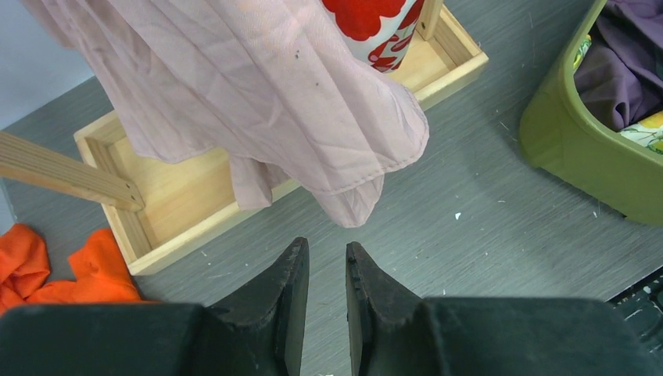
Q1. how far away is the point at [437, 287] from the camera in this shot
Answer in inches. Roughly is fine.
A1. 18 inches

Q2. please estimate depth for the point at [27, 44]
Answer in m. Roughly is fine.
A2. 0.49 metres

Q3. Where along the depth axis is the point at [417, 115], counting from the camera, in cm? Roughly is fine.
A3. 18 centimetres

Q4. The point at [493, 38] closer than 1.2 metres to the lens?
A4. yes

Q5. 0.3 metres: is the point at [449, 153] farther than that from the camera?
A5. yes

